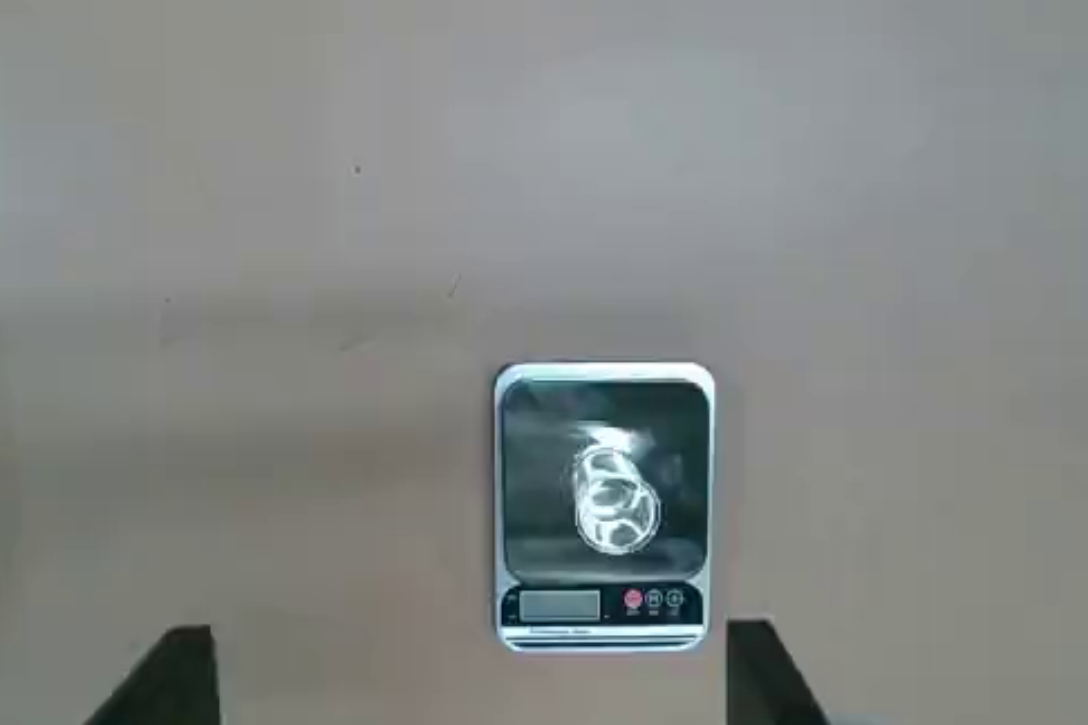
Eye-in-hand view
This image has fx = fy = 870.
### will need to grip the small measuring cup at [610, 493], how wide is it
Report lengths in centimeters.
5.3 cm

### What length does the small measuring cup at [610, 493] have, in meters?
0.075 m

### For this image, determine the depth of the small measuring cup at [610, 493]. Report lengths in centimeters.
56.9 cm

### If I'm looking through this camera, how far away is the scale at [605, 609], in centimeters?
59.1 cm

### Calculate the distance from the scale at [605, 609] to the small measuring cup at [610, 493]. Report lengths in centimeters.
8.7 cm

